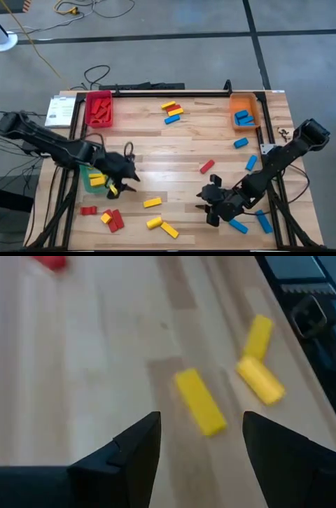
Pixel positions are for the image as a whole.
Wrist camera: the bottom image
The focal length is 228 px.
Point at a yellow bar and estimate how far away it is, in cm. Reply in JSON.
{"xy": [200, 401], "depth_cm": 24.7}
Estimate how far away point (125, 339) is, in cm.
27.7
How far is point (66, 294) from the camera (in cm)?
28.6
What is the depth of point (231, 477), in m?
0.23
